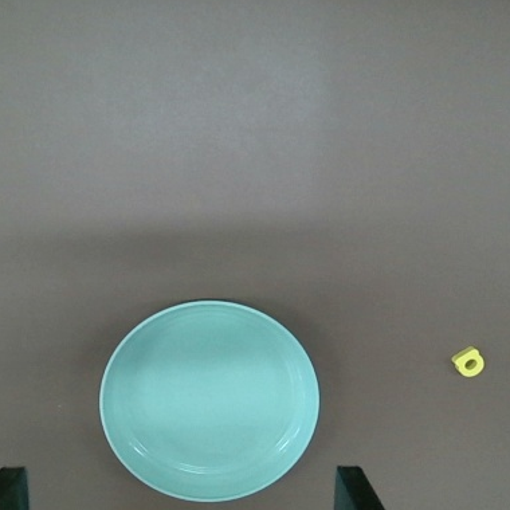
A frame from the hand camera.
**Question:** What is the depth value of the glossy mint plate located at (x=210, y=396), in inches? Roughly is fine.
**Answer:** about 19 in

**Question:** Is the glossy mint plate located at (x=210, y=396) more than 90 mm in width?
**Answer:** yes

